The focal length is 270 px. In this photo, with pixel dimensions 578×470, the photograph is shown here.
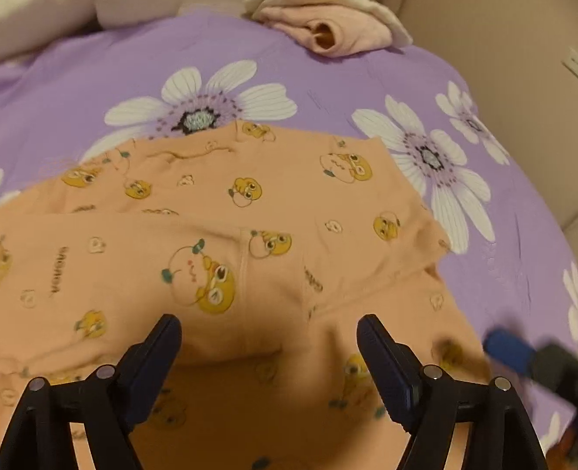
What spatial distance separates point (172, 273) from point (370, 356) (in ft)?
0.37

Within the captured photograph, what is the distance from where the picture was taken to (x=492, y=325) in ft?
0.61

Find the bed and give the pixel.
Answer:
(55, 78)

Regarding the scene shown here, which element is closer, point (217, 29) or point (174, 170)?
point (174, 170)

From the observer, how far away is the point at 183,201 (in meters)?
0.19

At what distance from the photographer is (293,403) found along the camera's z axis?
125mm

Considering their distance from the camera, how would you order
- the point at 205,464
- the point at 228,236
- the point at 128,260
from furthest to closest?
the point at 228,236
the point at 128,260
the point at 205,464

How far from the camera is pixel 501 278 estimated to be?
0.733 feet

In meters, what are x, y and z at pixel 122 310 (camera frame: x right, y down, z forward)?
(-0.092, 0.042, 0.124)

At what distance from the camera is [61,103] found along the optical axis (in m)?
0.23

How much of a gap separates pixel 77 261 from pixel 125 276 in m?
0.04

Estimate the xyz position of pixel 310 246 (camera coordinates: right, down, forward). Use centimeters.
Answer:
(1.5, 0.7, 18.2)

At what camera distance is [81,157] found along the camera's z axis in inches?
7.78

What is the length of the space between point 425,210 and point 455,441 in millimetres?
189

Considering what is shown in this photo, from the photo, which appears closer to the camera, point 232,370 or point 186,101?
point 232,370

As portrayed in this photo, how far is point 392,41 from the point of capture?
16.61 inches

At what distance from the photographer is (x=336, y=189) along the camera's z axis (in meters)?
0.23

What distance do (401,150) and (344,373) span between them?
0.27 metres
